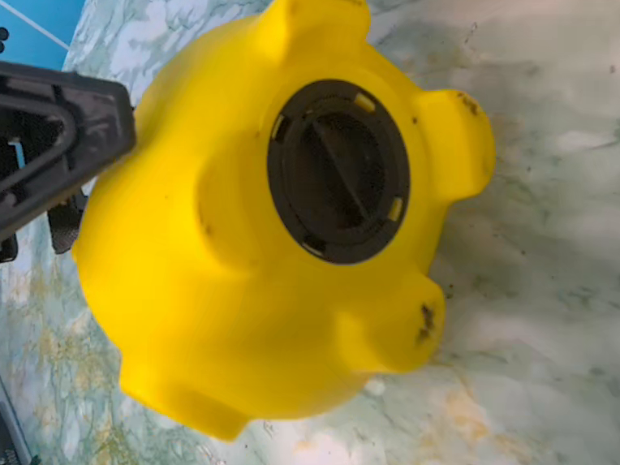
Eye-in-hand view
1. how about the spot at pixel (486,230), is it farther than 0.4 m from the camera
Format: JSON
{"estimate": false}
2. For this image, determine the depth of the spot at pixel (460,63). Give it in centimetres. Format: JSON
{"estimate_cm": 19.9}
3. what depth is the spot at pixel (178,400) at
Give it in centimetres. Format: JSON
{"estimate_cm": 13.3}
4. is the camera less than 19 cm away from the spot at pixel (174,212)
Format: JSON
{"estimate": true}
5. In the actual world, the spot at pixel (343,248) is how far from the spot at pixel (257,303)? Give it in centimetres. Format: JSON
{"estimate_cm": 2.7}
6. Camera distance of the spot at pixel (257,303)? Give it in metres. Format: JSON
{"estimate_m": 0.124}
